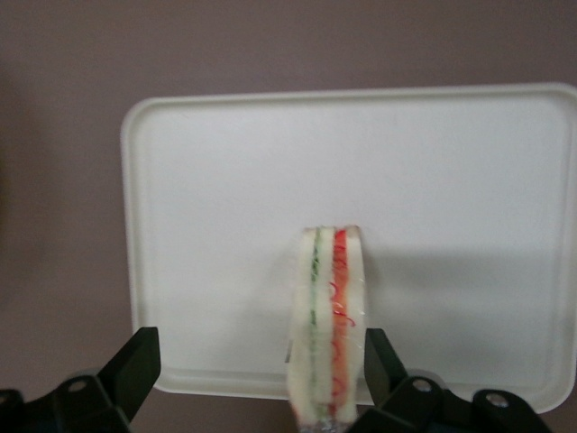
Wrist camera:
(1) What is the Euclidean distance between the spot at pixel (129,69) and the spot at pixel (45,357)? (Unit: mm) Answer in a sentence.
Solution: The vector from the spot at pixel (129,69) to the spot at pixel (45,357) has a length of 295mm.
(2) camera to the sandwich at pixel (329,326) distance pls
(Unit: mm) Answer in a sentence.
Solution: From the viewpoint of this photo, the sandwich at pixel (329,326) is 243mm away.
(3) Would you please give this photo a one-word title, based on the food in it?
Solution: Sandwich
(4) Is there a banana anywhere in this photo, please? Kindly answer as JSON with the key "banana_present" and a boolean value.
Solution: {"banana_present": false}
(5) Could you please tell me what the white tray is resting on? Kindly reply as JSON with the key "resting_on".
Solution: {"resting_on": "a plain brownish surface"}
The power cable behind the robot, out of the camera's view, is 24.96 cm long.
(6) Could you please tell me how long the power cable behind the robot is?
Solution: The power cable is 24.96 cm long.
